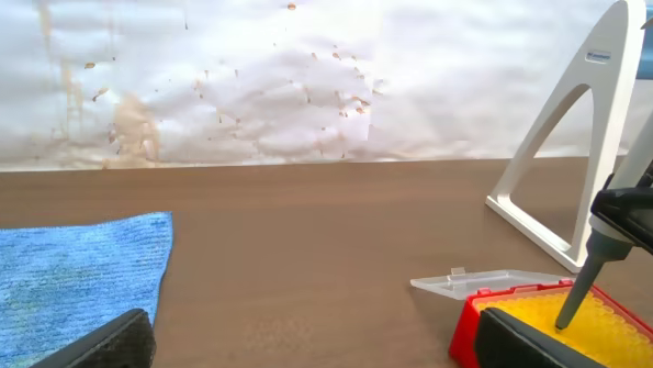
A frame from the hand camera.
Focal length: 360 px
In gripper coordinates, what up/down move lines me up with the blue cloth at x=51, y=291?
0.150 m down
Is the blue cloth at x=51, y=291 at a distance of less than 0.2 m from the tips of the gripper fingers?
no
